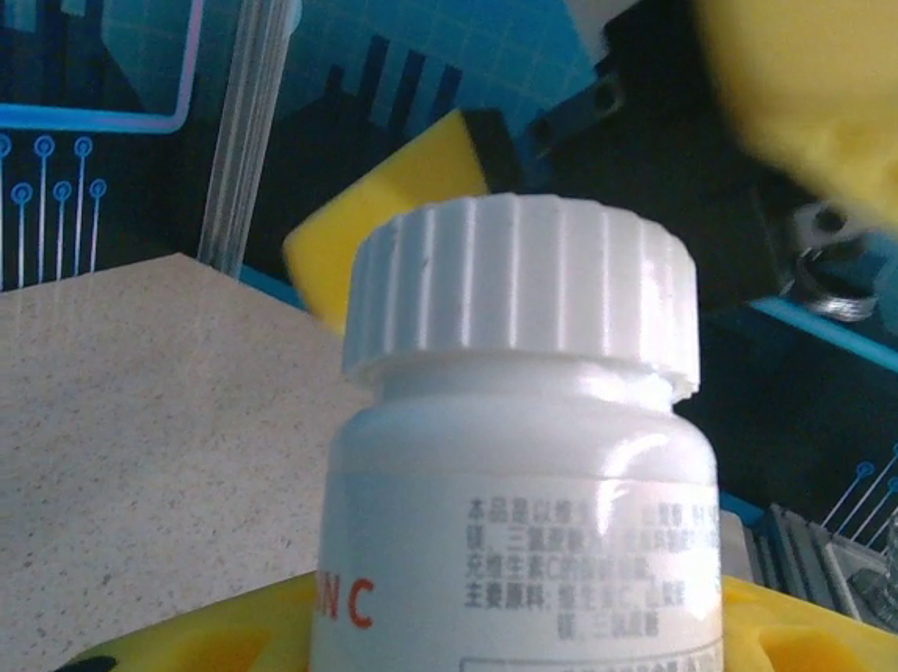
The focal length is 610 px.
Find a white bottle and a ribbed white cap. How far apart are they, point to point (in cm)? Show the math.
White bottle: pixel (521, 567), depth ~ 4.8 cm
Ribbed white cap: pixel (506, 273), depth ~ 5.4 cm
Difference in the image plane ~ 2.4 cm
Depth difference = 5.4 - 4.8 = 0.6 cm
Straight-line distance = sqrt(difference in the image plane**2 + depth difference**2) = sqrt(2.4**2 + 0.6**2) = 2.5 cm
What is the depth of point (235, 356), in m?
0.567
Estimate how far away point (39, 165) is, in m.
0.505
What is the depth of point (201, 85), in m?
0.629
